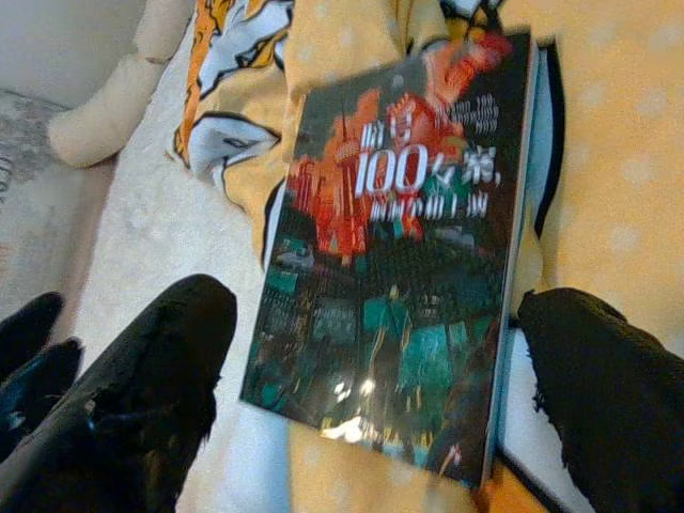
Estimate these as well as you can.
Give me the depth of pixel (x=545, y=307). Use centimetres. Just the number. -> 9.2
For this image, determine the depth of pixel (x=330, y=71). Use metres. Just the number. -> 0.269
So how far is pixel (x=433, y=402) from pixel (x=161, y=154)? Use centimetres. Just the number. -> 86.9
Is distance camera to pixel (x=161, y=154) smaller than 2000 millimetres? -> Yes.
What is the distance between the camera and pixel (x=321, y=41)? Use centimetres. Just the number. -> 27.0
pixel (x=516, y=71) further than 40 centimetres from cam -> No.
